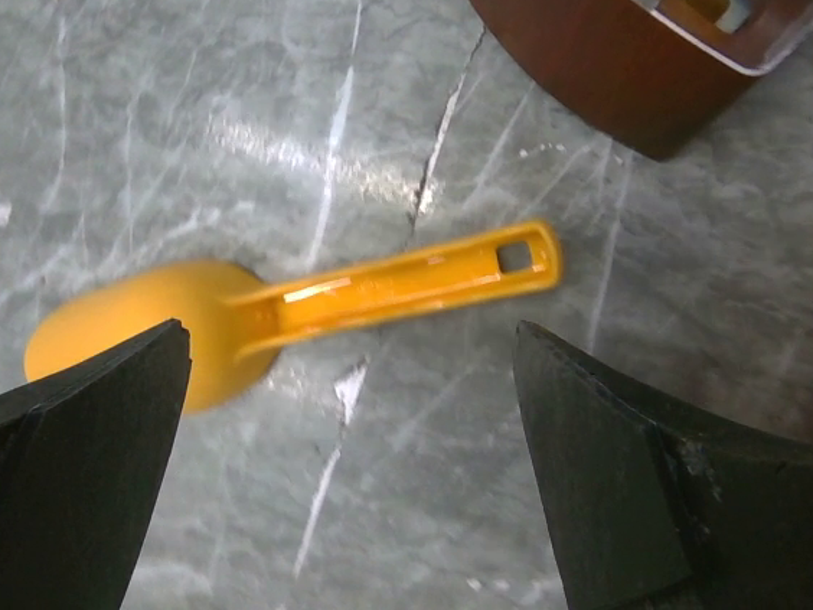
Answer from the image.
the scoop at (238,317) lateral offset relative to the gripper (mm; count right as positive)	-43
fingertip approach distance the scoop at (238,317) (mm)	35
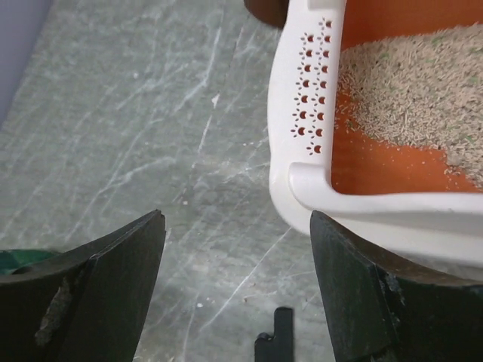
the litter box at (435,222) lateral offset relative to the gripper (mm; count right as positive)	+135
fingertip approach distance the litter box at (435,222) (mm)	27
